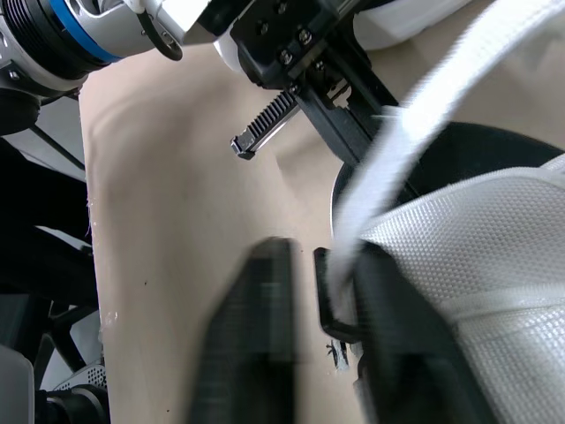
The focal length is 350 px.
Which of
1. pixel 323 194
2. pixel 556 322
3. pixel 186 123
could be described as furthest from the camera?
pixel 186 123

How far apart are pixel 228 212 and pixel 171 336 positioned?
7.9cm

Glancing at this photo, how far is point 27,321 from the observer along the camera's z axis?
0.825m

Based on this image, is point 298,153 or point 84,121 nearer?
point 298,153

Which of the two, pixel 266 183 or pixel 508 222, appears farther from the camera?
pixel 266 183

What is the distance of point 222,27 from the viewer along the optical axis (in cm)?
11.0

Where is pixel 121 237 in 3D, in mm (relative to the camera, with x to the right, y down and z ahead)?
(-115, 17, 247)

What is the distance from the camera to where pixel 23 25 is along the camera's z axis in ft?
0.610

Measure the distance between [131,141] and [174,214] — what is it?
0.310 ft

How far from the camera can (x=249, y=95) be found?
0.803 feet

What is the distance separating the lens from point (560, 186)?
0.080m

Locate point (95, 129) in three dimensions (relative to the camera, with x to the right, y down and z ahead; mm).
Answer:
(-171, -77, 315)

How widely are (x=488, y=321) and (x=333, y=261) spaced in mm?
37

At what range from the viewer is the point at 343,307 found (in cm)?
8.2

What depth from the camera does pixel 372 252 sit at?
8.2 cm

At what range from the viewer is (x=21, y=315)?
82.0 cm

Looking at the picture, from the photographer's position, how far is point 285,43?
12.7 centimetres

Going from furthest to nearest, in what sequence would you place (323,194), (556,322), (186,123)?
(186,123) > (323,194) > (556,322)

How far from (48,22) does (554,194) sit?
0.238 m

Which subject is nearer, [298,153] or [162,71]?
[298,153]

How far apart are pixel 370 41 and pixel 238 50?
92mm

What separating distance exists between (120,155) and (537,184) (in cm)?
28.3

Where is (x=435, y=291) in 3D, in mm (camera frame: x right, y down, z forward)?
(37, 19, 83)
